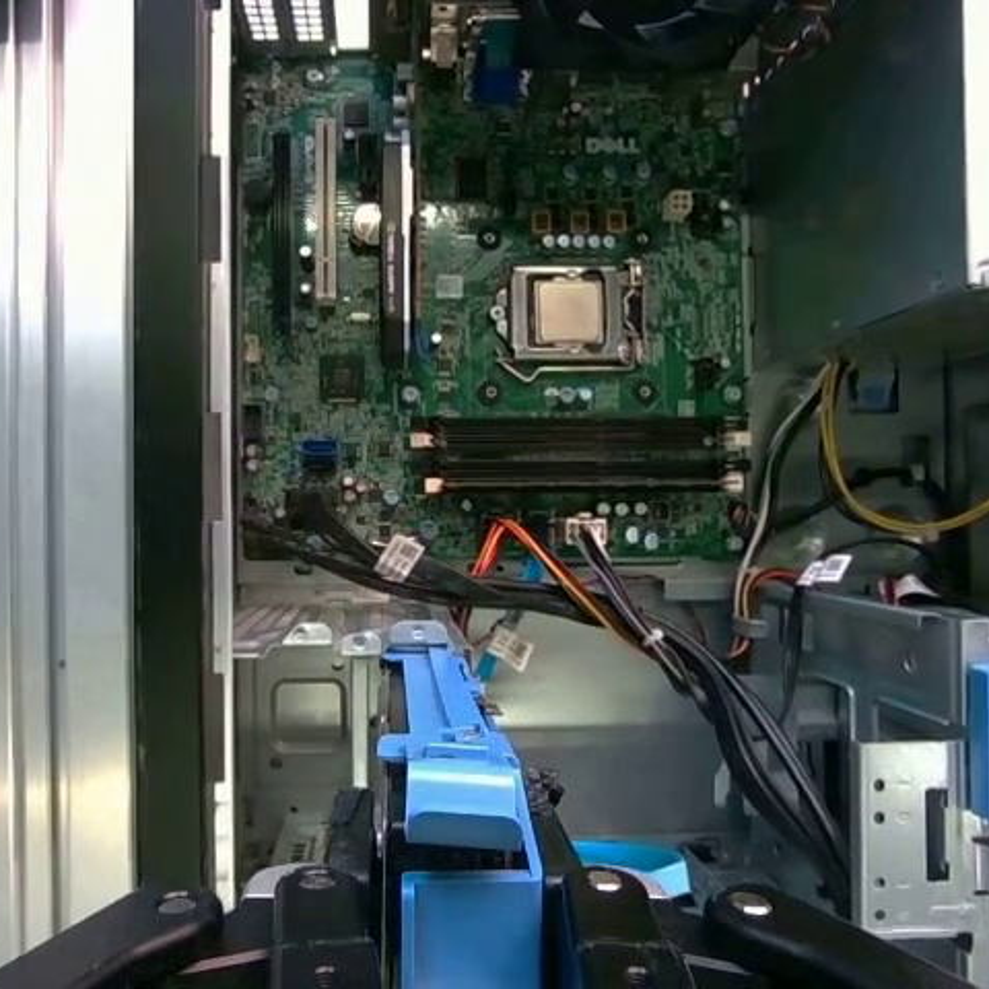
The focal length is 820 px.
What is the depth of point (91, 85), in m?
0.405
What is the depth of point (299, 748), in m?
0.399
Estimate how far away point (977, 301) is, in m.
0.273
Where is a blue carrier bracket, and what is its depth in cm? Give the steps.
Location: (472, 922)
Edges: (407, 811), (526, 800)
Apparent size = √((526 - 407)² + (811 - 800)²) = 120 px
True size ≈ 1.7 cm
Distance from the camera = focal length · true size / apparent size = 820 · 1.7 / 120 = 11.6 cm
